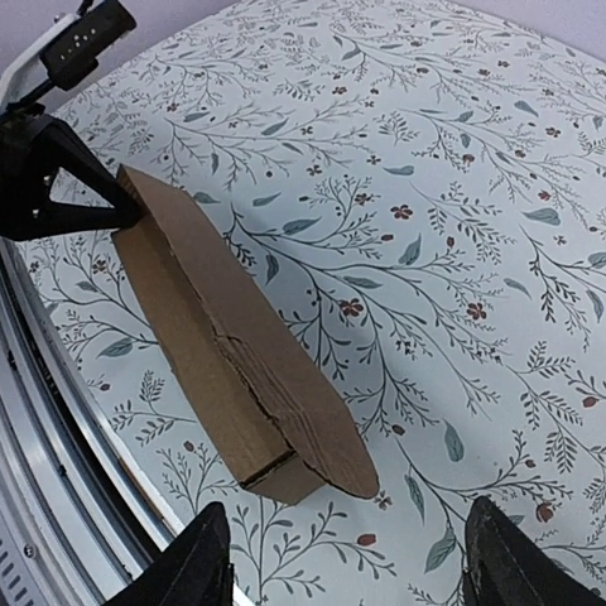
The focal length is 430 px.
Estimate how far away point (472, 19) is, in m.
0.530
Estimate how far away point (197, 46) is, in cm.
55.9
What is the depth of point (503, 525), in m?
0.075
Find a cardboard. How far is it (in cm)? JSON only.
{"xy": [282, 429], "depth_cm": 14.7}
